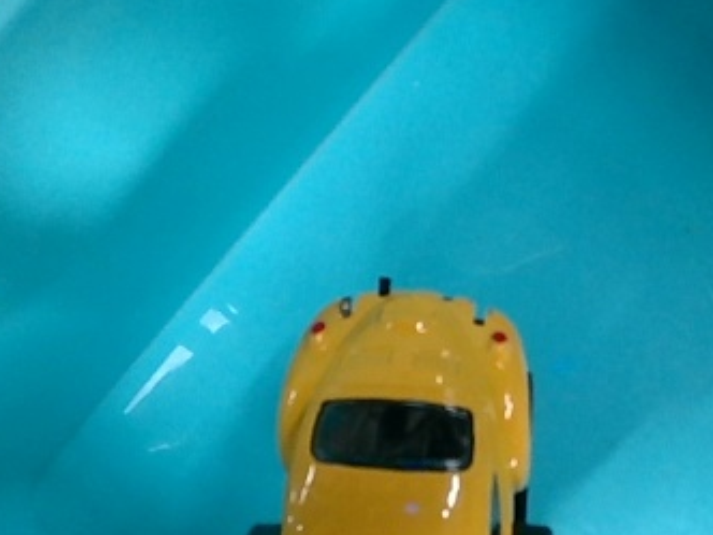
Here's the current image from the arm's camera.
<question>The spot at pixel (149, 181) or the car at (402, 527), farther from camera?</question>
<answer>The spot at pixel (149, 181) lies farther out.</answer>
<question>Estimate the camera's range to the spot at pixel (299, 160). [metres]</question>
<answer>0.212 m, roughly.</answer>
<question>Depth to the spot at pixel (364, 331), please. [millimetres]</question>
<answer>Around 147 mm.</answer>
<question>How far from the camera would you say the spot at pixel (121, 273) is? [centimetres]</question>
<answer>19.1 cm.</answer>
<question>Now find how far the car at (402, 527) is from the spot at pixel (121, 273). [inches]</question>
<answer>approx 3.7 in</answer>
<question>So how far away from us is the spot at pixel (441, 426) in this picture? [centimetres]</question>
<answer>Somewhere near 13.1 cm.</answer>
